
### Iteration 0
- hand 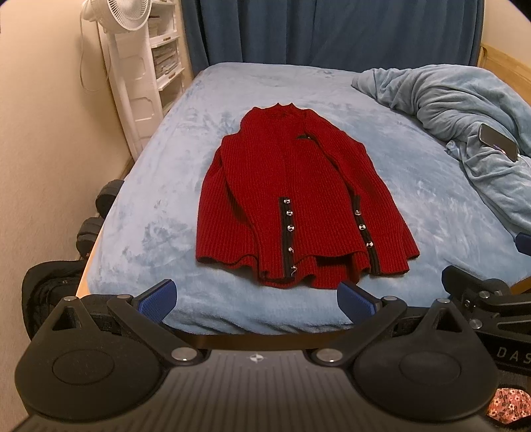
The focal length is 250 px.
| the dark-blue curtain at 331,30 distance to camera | 109.0 cm |
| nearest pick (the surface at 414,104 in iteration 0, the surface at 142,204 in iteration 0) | the surface at 142,204 in iteration 0 |

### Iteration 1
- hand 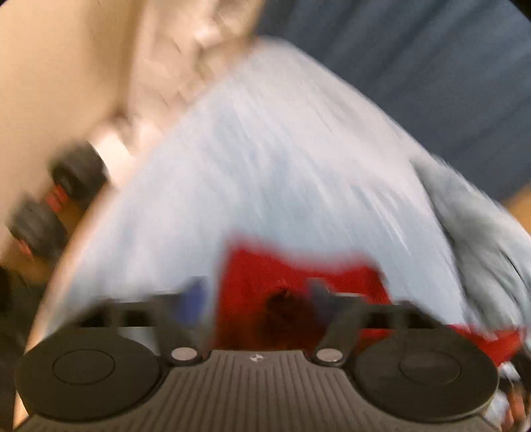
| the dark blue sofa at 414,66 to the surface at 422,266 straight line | 92.7 cm |
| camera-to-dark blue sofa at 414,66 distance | 81.6 cm |
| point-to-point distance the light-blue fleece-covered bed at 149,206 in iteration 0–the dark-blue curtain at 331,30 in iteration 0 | 142.2 cm |
